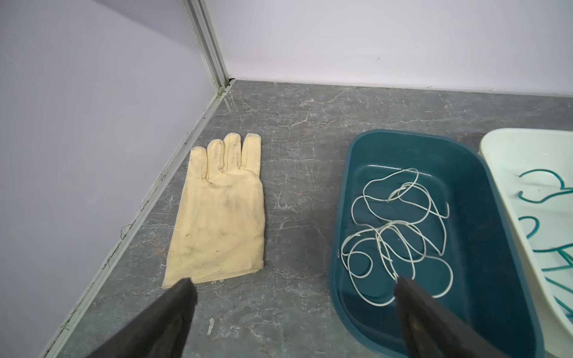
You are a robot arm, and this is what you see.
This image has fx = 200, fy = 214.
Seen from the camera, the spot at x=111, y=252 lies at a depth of 334 millimeters.
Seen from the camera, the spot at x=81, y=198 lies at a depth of 287 millimeters.
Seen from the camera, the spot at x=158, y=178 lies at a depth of 411 millimeters.
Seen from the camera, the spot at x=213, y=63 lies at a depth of 515 millimeters.
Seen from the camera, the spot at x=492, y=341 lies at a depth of 183 millimeters.
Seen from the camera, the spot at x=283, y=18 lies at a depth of 433 millimeters.
